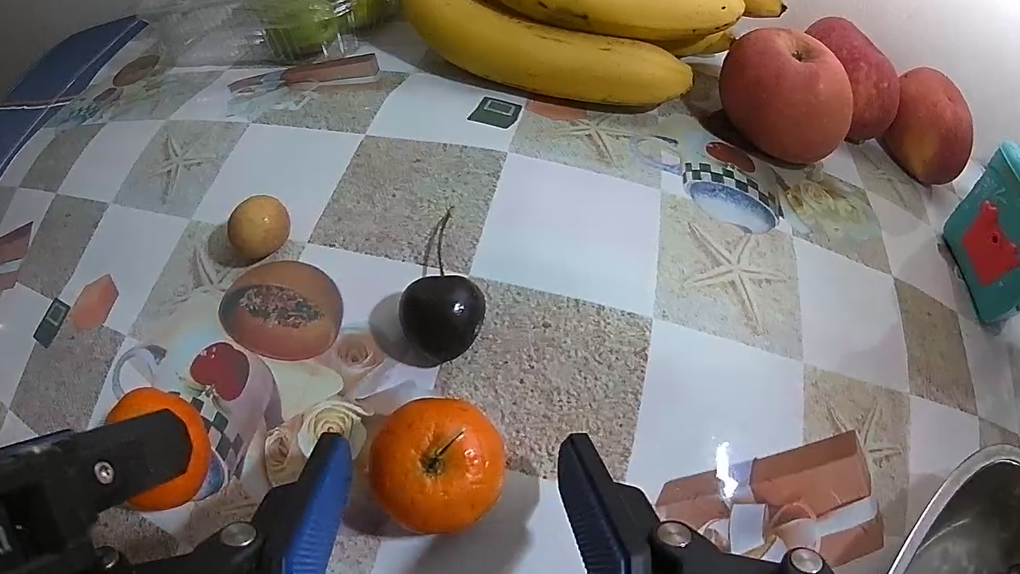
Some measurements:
Prompt: Suppose you skip the orange at <435, 464> except when it is farther from the camera than the bananas. Do you skip the orange at <435, 464>?
Response: yes

Prompt: Dragging both straight at the camera, does the bananas reach it before the orange at <435, 464>?
Response: no

Prompt: Would a line sliding down from the top of the photo reach the bananas before the cherry at <441, 308>?
Response: yes

